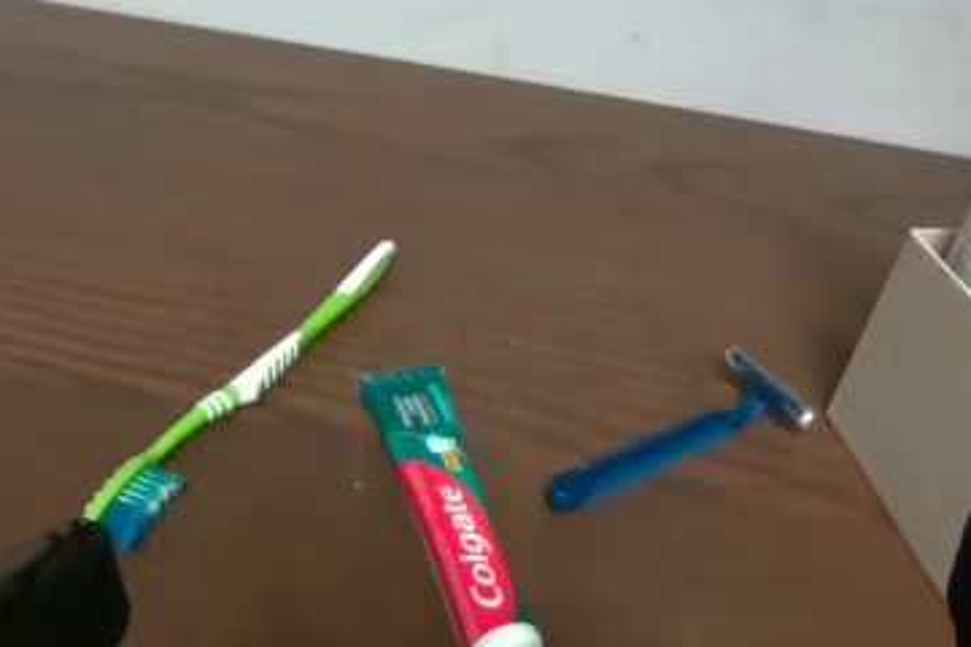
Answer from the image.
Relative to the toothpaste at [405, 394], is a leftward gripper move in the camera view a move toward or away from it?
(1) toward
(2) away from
1
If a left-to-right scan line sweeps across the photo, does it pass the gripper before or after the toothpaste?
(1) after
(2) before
1
